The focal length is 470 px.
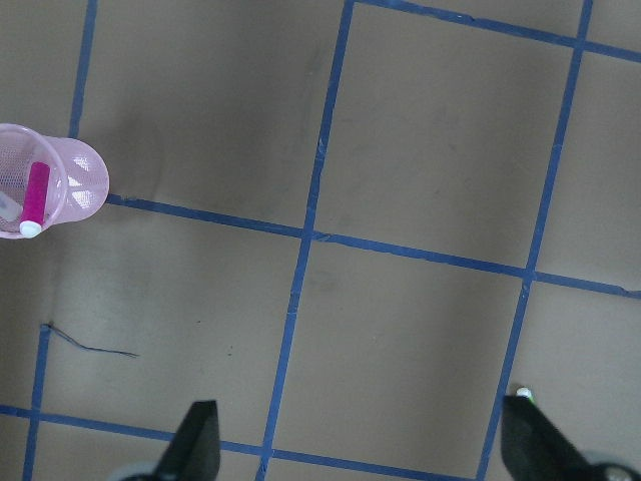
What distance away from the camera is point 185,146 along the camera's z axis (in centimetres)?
46.7

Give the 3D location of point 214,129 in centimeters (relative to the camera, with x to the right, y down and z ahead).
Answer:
(-10.8, -11.1, 46.6)

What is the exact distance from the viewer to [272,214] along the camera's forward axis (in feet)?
1.566

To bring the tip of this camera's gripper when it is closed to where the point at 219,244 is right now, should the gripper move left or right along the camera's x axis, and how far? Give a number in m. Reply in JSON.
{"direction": "left", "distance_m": 0.117}

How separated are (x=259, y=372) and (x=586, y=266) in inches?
14.37

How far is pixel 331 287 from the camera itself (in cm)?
48.7

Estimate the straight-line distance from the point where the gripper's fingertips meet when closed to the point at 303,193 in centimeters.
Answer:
33.5

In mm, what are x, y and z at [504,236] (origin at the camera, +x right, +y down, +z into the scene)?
(190, -4, 489)

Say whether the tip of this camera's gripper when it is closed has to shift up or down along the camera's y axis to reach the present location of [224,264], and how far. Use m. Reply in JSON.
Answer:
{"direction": "up", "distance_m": 0.033}

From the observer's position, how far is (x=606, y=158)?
484mm

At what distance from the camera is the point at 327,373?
49.7cm

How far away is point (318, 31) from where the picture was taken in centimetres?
46.0

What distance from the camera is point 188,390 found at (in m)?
0.493

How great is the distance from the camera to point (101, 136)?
1.517 ft

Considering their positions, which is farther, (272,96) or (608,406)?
(608,406)

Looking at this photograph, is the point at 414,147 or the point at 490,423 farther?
the point at 490,423

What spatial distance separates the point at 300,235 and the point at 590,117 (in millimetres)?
322

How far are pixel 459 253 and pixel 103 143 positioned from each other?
0.378 meters

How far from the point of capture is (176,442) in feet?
0.392

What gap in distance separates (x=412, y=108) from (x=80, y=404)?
46.3 cm

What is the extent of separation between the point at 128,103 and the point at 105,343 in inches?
9.68

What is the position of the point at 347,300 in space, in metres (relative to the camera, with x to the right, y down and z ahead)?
(0.026, 0.063, 0.489)

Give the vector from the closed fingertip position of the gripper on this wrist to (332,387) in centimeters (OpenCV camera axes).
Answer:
(-0.2, 9.9, 33.9)

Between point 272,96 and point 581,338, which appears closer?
point 272,96

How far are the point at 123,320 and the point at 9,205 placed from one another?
151mm
